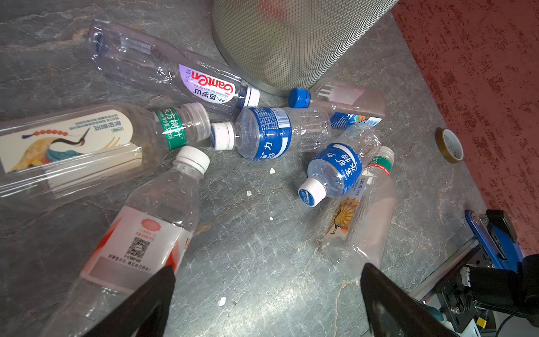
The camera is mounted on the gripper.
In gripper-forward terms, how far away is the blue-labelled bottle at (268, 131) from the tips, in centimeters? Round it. 15 cm.
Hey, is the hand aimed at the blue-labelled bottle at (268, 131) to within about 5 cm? Yep.
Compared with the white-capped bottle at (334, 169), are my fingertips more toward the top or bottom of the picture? Bottom.
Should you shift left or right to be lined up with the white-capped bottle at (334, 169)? Right.
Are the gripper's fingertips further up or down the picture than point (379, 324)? Up.
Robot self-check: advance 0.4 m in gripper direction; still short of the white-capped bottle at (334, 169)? Nope.
